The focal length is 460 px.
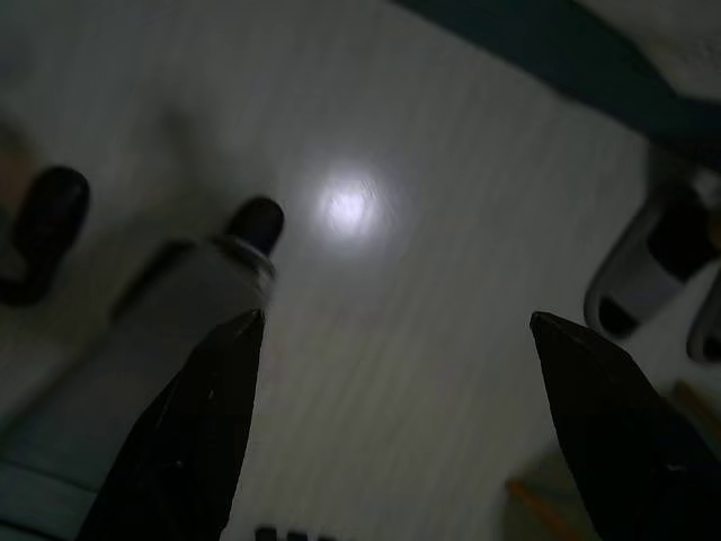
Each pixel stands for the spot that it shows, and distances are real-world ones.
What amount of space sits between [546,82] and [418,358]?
0.44 m

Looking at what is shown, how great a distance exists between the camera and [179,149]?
23.17 inches

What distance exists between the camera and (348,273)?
66.5cm

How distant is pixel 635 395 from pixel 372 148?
0.57 metres

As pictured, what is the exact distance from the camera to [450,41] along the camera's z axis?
23.72 inches

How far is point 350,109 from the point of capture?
0.60m

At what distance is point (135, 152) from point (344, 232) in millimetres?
291

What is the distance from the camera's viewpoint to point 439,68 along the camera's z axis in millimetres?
606

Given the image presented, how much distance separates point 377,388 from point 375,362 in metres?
0.05

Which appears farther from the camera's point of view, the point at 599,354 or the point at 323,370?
the point at 323,370

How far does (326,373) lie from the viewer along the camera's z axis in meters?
0.71

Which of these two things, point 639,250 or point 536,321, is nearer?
point 536,321

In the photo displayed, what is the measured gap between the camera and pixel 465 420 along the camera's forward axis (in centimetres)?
76.1

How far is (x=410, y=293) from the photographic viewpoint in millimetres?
686

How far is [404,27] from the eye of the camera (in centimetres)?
58.9

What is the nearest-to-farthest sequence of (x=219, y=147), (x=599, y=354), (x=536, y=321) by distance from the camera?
(x=599, y=354)
(x=536, y=321)
(x=219, y=147)

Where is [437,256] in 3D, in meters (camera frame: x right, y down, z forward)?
(0.115, -0.013, 0.676)

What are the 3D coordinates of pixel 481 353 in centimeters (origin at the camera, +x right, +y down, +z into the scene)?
(19.5, 14.1, 72.8)

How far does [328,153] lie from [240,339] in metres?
0.54

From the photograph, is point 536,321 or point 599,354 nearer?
point 599,354

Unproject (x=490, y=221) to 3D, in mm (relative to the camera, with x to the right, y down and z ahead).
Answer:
(192, -64, 669)

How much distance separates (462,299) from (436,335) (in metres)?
0.07

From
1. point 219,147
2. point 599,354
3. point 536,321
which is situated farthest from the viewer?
point 219,147
